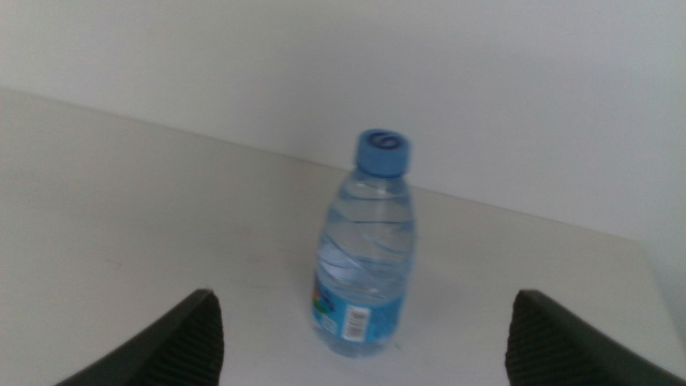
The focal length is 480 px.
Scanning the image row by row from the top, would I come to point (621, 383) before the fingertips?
No.
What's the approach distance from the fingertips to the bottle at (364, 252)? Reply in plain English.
Roughly 0.164 m.
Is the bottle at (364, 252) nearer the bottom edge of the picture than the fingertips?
No.
